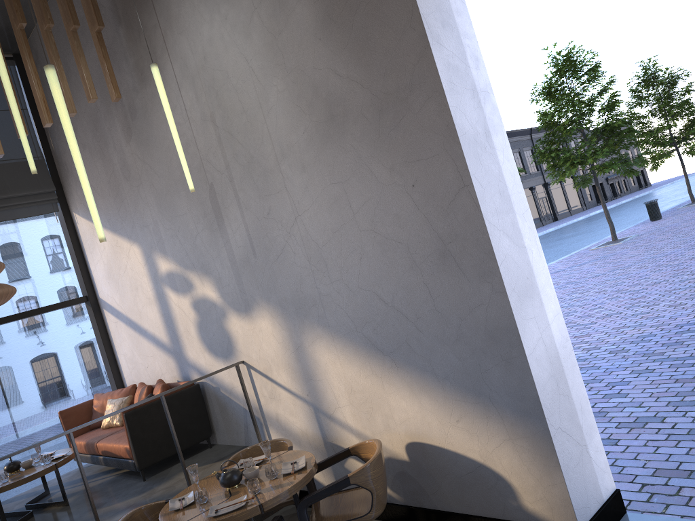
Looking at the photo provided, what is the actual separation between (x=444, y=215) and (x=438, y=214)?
40mm

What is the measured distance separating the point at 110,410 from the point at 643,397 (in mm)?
5752

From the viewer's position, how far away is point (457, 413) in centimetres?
387

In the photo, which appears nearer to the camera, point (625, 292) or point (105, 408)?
point (105, 408)

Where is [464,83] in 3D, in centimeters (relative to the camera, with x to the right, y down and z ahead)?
(69, -105, 355)

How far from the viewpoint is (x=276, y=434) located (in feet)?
18.1

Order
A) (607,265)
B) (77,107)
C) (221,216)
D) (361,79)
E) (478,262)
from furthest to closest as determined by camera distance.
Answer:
(607,265) > (77,107) > (221,216) > (361,79) > (478,262)

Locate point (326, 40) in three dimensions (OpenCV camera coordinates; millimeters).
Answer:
(-141, -1453, 3970)

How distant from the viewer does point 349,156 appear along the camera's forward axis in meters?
4.05

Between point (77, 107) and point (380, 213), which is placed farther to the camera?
point (77, 107)

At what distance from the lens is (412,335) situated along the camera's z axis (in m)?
4.00

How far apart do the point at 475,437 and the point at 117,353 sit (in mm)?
5576

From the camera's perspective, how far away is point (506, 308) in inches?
135

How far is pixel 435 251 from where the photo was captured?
146 inches

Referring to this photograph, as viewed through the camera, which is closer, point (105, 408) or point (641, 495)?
point (641, 495)

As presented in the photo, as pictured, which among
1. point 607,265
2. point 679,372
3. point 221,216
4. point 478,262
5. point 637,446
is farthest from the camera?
point 607,265

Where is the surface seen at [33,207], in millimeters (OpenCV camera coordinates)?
(-4023, -674, 7715)

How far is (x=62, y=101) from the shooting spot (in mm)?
3321

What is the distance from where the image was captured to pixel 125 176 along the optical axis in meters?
6.55

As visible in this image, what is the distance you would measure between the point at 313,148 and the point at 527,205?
1536 millimetres

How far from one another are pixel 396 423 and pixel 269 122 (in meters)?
2.43

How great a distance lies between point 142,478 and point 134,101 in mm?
3754

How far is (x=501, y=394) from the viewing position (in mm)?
3590
